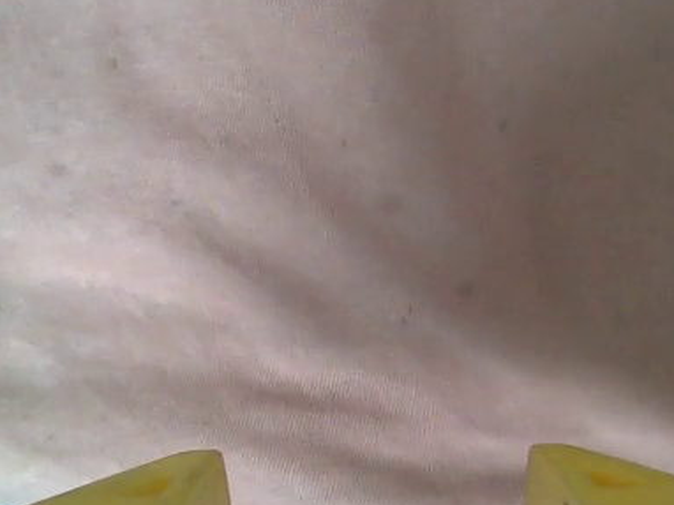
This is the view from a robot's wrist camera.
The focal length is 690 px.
Would the gripper have to move left or right to meet the cloth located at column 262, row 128?
Answer: Left.
